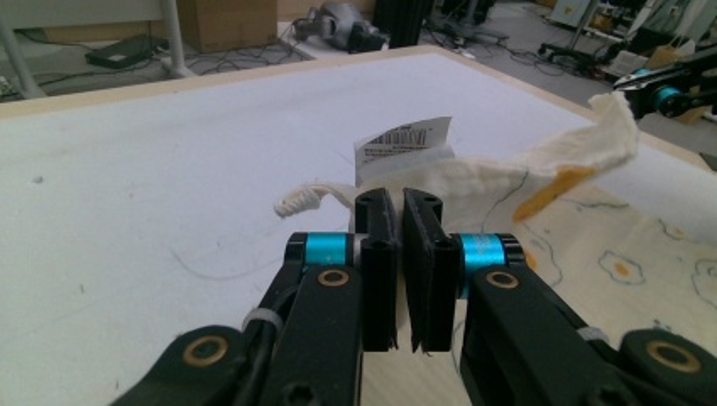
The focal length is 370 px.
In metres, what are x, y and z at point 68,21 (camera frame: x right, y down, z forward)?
(-1.126, -0.705, 1.413)

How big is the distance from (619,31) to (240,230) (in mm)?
4226

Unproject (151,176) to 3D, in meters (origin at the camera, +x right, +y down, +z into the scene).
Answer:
(-0.140, -0.018, 0.246)

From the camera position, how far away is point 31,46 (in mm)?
1846

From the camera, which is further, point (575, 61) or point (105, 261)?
point (575, 61)

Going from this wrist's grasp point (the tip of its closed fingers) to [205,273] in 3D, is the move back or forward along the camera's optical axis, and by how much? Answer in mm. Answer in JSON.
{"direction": "forward", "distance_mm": 79}

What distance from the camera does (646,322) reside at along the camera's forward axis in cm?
21.0

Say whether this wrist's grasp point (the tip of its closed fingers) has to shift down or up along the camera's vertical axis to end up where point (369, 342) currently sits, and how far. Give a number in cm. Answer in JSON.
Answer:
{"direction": "down", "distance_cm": 2.3}

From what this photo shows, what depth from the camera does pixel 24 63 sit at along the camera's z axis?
4.416ft

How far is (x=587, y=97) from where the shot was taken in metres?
2.465

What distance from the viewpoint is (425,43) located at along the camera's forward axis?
9.514 feet

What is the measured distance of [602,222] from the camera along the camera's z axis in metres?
0.281

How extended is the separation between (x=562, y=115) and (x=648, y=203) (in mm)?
168

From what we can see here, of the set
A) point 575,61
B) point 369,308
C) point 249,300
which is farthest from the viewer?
point 575,61

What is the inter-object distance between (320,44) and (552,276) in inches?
97.38

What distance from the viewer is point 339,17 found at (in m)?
2.325

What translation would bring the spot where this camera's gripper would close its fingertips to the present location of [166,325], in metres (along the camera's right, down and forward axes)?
(-0.098, 0.049, 0.054)

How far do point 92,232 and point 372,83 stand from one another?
32.2 cm

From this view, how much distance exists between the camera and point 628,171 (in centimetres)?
35.4

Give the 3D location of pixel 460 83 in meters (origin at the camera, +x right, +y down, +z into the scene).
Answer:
(0.132, -0.155, 0.476)

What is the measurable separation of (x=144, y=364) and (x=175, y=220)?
0.293 ft

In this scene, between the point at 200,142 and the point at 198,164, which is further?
the point at 200,142

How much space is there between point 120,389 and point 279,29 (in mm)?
2712

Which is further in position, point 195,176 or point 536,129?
point 536,129

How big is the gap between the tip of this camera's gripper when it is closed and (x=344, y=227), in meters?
0.124

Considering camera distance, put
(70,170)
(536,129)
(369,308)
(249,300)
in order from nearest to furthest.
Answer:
(369,308) → (249,300) → (70,170) → (536,129)

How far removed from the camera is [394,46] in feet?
4.515
